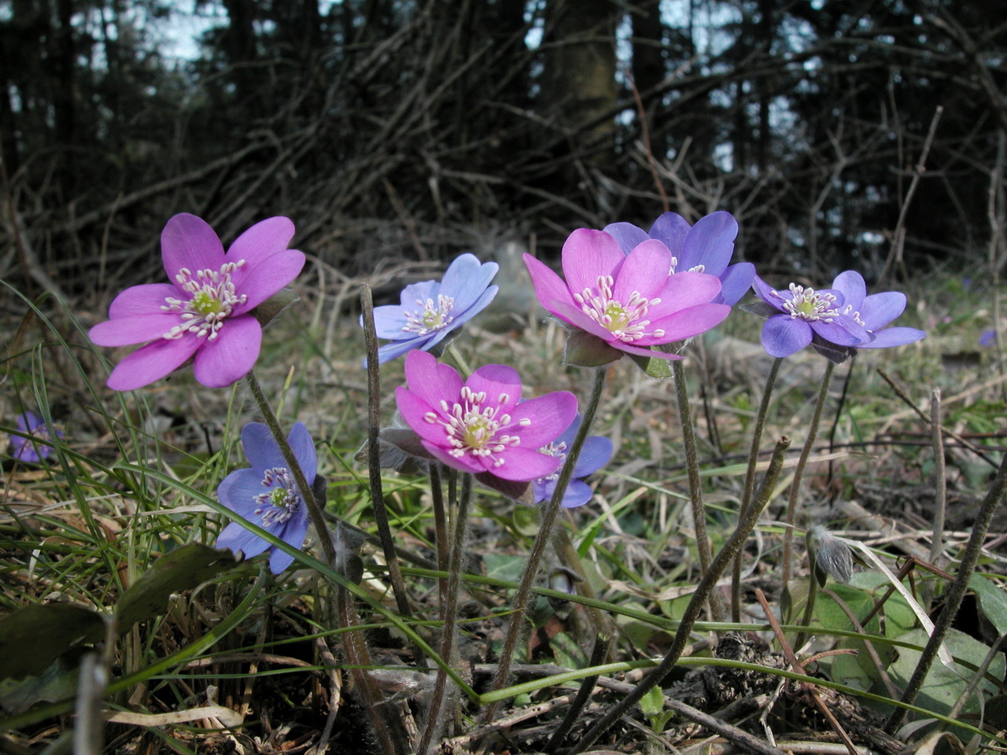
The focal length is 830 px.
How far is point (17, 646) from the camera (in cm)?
9.1
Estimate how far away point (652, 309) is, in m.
0.105
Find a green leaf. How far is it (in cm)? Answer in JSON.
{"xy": [169, 581], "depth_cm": 9.5}
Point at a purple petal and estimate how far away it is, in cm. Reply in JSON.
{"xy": [152, 362], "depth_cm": 9.2}
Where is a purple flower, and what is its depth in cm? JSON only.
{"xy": [200, 303], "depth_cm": 9.9}
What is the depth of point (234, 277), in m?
0.100
